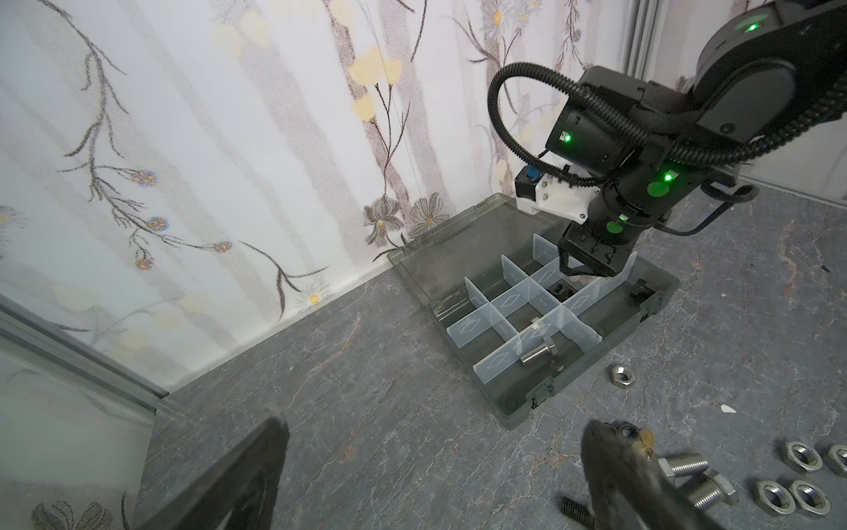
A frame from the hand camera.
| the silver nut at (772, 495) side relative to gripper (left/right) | right |
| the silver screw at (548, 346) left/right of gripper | right |
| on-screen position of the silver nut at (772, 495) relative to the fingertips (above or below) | below |
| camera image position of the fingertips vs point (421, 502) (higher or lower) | higher |
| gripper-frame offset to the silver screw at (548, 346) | 16.0 cm to the right, 18.9 cm down and 24.6 cm forward |
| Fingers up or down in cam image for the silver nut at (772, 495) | down |
